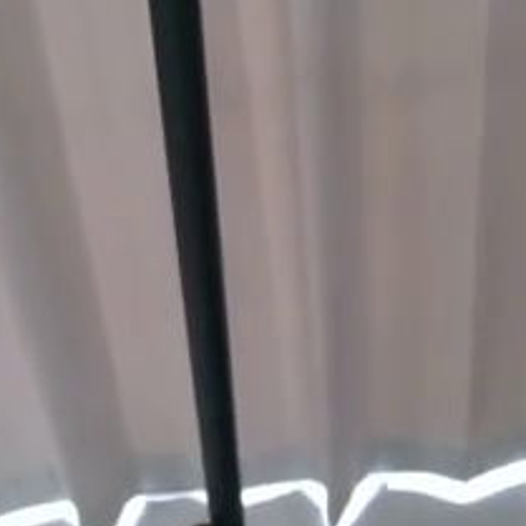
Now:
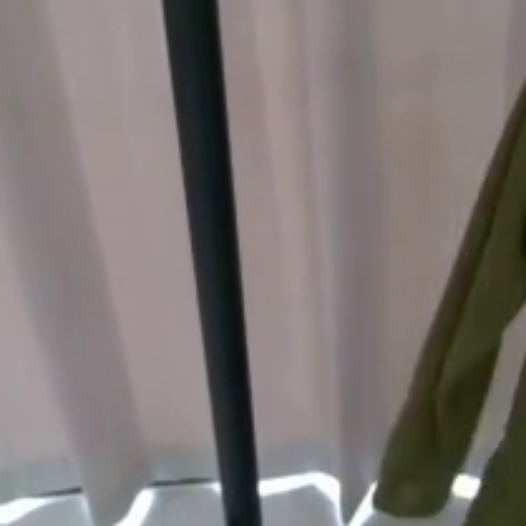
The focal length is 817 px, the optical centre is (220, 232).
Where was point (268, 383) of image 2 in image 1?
[255, 393]
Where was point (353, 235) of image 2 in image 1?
[338, 245]
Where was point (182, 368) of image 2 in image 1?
[170, 378]
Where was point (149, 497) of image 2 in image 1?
[137, 508]
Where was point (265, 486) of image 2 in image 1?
[251, 492]
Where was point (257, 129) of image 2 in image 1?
[244, 141]
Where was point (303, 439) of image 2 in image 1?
[290, 446]
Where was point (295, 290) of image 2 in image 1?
[282, 300]
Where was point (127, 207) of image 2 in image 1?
[116, 218]
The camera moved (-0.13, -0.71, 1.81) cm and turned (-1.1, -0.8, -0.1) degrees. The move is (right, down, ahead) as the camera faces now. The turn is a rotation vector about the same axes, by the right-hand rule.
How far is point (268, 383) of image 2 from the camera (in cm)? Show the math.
In image 1: (255, 393)
Lens distortion: small
Corrected for the turn = (255, 393) rotated by (1.1, 0.8, 0.1) degrees = (266, 377)
Shift in y = 377 - 383 = -6 px, too small to triangulate
Depth ~ 125.3 cm
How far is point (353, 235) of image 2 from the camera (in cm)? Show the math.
In image 1: (338, 245)
Lens distortion: small
Corrected for the turn = (338, 245) rotated by (1.1, 0.8, 0.1) degrees = (350, 230)
Shift in y = 230 - 235 = -5 px, too small to triangulate
Depth ~ 110.2 cm
